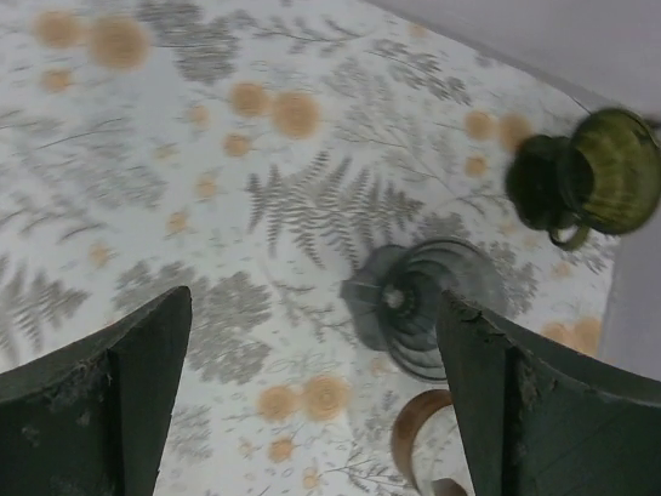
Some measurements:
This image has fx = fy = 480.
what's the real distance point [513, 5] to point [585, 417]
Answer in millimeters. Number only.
413
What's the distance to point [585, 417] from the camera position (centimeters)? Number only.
6.9
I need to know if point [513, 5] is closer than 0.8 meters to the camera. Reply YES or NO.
YES.
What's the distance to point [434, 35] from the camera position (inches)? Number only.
17.1
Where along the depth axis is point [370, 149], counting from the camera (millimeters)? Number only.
416
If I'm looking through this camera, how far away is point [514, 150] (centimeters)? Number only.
45.9
